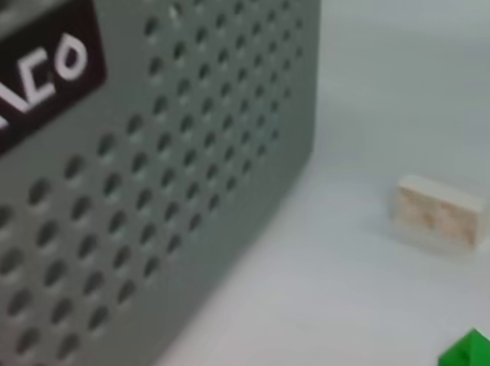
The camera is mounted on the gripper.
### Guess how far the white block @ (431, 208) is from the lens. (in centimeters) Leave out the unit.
29.9

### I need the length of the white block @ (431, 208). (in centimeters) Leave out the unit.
3.3

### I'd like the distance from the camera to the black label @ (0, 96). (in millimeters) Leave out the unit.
160

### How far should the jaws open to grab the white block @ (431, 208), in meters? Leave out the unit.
0.018

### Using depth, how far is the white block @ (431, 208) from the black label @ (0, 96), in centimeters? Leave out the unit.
17.0

